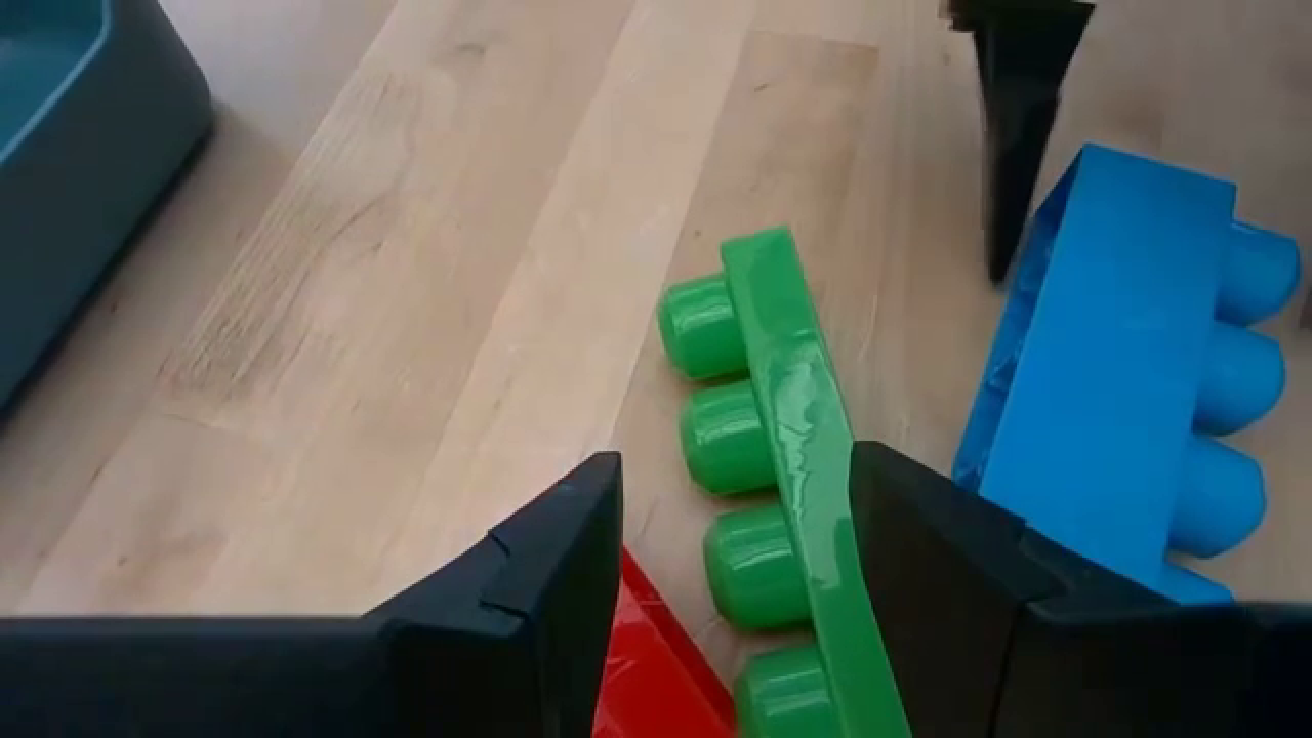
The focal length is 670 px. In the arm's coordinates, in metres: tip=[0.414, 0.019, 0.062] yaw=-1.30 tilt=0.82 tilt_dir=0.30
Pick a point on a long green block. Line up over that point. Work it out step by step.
Long green block: at (790, 503)
Where the gripper would land: (715, 545)
Gap right in the picture ≈ 0.015 m
Gap up in the picture ≈ 0.007 m
Picture right, in the arm's axes = (cos(yaw), sin(yaw)) = (cos(-1.30), sin(-1.30)) = (0.267, -0.964)
Picture up, in the arm's axes = (-sin(yaw), cos(yaw)) = (0.964, 0.267)
Move = gap right · picture right + gap up · picture up = 0.015 · (0.267, -0.964) + 0.007 · (0.964, 0.267) = (0.011, -0.013) m
Target = tip + move = (0.414, 0.019) + (0.011, -0.013) = (0.425, 0.006) m
Length of the move = √(0.011² + (-0.013)²) = 0.017 m
Lined up before moving (within 0.02 m)? 0.017 < 0.02, so yes
